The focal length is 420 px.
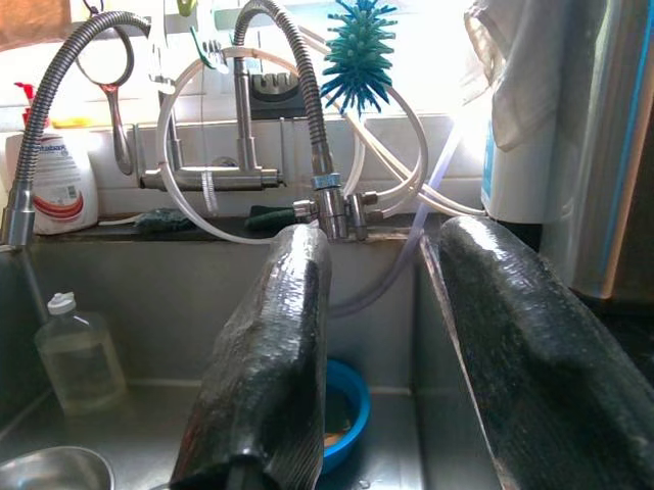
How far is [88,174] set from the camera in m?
0.556

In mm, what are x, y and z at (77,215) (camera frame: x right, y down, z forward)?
(-338, -31, 550)

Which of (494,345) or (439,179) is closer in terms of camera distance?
(494,345)

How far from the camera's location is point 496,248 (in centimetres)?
7.7

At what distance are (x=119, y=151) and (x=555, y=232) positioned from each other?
53.8cm

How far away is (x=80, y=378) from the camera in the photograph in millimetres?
533

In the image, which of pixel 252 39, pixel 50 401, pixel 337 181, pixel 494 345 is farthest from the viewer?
pixel 50 401

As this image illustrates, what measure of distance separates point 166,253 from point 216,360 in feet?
1.641

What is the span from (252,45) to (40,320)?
1.566 ft

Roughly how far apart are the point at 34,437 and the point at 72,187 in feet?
1.065

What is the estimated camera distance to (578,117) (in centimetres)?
28.8

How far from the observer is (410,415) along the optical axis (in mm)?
490

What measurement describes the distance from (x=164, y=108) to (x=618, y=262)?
476 mm

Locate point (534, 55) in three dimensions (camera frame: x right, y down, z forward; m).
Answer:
(0.170, -0.148, 0.326)

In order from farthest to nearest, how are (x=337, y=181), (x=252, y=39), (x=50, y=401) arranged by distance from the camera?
(x=50, y=401) → (x=252, y=39) → (x=337, y=181)

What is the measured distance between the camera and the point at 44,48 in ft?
1.840

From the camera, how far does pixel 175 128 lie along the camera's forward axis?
0.503 meters

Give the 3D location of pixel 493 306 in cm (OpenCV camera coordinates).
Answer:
(2.8, 1.2, 6.8)

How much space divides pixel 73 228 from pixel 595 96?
23.64 inches

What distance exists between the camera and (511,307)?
2.50 inches

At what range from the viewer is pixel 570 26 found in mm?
310

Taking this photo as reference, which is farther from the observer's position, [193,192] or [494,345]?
[193,192]

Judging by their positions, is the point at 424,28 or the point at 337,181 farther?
the point at 424,28
